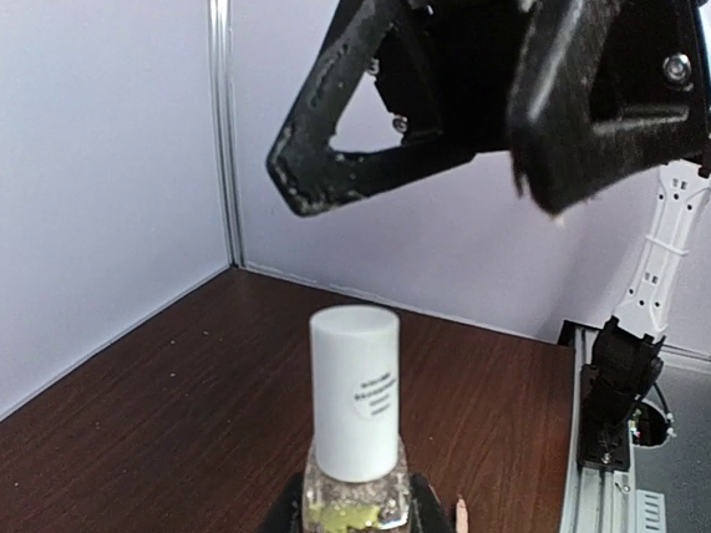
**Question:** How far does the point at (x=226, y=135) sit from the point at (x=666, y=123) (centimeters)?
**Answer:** 85.8

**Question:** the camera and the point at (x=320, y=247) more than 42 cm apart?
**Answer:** Yep

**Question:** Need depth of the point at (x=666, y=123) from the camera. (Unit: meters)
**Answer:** 0.069

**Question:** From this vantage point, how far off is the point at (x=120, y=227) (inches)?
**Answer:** 25.3

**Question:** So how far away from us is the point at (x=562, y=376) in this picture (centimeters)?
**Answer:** 55.7

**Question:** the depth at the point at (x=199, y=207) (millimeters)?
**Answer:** 815

